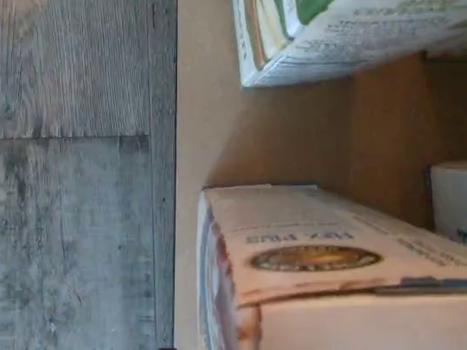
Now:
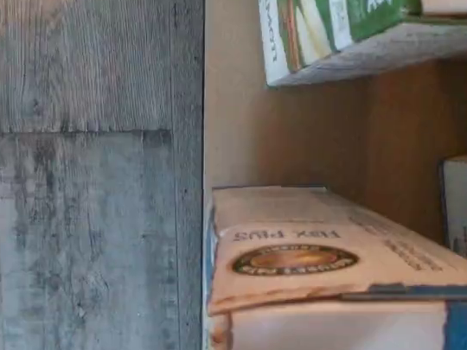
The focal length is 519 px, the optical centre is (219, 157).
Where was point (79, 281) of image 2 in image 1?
[50, 294]
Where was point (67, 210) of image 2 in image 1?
[38, 219]
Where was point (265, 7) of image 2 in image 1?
[236, 2]
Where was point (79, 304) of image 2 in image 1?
[50, 319]
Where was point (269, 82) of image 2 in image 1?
[243, 83]
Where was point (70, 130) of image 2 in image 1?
[43, 135]
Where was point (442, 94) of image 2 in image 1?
[429, 97]
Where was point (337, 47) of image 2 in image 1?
[289, 34]
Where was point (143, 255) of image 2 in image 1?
[119, 267]
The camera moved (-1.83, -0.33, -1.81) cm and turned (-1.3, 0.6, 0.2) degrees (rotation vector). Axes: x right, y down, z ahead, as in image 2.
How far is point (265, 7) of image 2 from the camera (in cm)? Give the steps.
Same point in image 1: (236, 2)
Lens distortion: small
Without the rotation = (236, 2) rotated by (1.3, -0.6, -0.2) degrees = (230, -11)
Disparity in x = 230 - 265 = -35 px
Pixels from centre = 230 - 219 = 11 px
Depth = (focal length × move right - pixels from centre × move ahead) / disparity = (519 × (-1.83) - 11 × (-1.81)) / (-35) = (-949.77 - (-19.91)) / (-35) = -929.86 / (-35) = 26.6 cm
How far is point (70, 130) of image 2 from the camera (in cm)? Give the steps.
Same point in image 1: (43, 135)
Lens distortion: small
Without the rotation = (43, 135) rotated by (1.3, -0.6, -0.2) degrees = (37, 124)
Disparity in x = 37 - 70 = -33 px
Pixels from centre = 37 - 219 = -182 px
Depth = (focal length × move right - pixels from centre × move ahead) / disparity = (519 × (-1.83) - (-182) × (-1.81)) / (-33) = (-949.77 - 329.42) / (-33) = -1279.19 / (-33) = 38.8 cm
